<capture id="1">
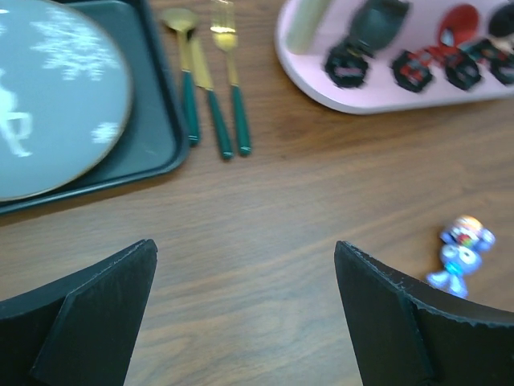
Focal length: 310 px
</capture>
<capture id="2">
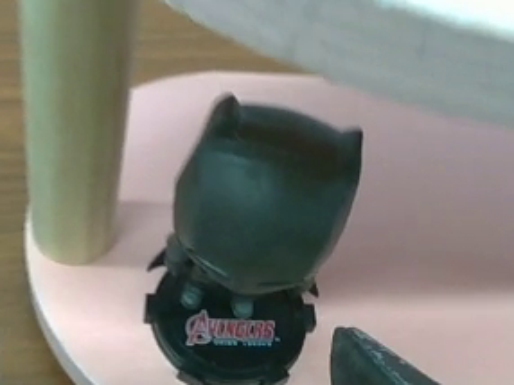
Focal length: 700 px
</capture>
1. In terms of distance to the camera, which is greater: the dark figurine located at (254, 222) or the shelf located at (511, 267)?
The shelf is the farther one.
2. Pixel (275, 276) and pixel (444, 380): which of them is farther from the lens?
Pixel (444, 380) lies farther out.
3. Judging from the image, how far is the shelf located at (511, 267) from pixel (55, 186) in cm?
The distance is about 18.3 cm.
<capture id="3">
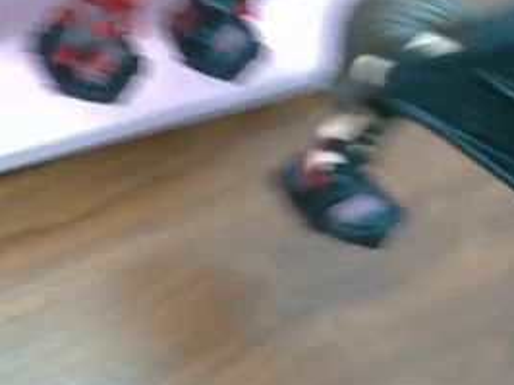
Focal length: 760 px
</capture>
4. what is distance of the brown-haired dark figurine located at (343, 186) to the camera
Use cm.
The depth is 31.1 cm.
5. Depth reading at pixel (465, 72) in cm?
I'd estimate 27.0 cm.
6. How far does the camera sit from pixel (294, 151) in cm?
Its depth is about 45.4 cm.
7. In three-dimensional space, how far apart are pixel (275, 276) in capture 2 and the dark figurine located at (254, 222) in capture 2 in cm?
Just about 1.7 cm.
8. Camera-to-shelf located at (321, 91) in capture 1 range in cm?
The shelf located at (321, 91) in capture 1 sits about 35.0 cm away.
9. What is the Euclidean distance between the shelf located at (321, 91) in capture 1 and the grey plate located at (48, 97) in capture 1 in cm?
About 28.1 cm, straight-line.
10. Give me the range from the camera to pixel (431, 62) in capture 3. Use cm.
Its depth is about 27.3 cm.
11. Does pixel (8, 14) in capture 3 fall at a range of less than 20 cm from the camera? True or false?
False.
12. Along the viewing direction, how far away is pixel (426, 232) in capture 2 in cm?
About 28.8 cm from the camera.
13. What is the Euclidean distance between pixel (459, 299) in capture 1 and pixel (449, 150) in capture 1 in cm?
approx 38.6 cm
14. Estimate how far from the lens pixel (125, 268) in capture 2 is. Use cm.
About 24.5 cm from the camera.
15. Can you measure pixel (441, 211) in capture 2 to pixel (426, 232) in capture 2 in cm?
Straight line: 1.5 cm.
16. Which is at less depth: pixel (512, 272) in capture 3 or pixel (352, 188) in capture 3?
Pixel (352, 188) in capture 3 is nearer.
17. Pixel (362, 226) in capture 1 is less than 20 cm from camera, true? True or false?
False.
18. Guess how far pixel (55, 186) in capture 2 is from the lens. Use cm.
That's 20.9 cm.
